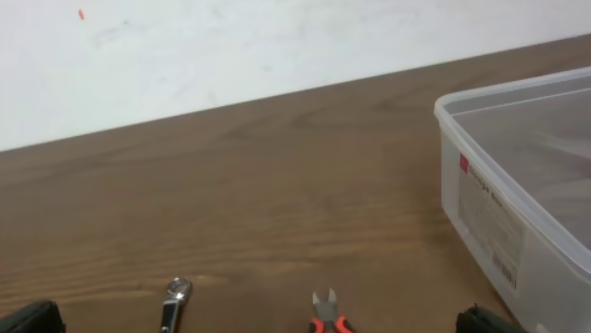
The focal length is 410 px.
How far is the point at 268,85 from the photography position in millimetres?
618

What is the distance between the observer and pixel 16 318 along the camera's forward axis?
7.5 centimetres

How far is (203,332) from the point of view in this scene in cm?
28.6

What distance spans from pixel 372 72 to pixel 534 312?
0.451 meters

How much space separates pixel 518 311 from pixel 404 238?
99mm

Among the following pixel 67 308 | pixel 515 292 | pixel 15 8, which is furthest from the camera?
pixel 15 8

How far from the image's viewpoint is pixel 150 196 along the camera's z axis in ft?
1.450

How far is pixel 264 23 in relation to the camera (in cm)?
56.9

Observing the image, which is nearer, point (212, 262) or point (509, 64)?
point (212, 262)

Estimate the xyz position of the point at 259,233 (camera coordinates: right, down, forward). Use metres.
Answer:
(-0.033, 0.062, 0.369)

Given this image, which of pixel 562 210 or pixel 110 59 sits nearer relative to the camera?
pixel 562 210

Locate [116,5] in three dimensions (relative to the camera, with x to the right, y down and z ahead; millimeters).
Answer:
(-241, -216, 531)

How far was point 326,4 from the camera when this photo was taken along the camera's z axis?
1.864ft

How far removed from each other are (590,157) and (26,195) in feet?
1.996

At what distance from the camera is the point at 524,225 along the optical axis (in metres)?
0.221

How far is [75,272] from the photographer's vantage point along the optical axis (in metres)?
0.353

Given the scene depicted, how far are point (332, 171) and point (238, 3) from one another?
0.278m

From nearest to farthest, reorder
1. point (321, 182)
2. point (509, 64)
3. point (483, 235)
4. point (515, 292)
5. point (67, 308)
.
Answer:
point (515, 292) → point (483, 235) → point (67, 308) → point (321, 182) → point (509, 64)

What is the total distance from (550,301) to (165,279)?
272 mm

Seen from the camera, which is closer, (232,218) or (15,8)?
(232,218)

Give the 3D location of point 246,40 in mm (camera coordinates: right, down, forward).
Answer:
(-71, -179, 579)

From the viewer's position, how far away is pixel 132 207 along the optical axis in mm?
430

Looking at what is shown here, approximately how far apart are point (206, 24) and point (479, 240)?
443 mm
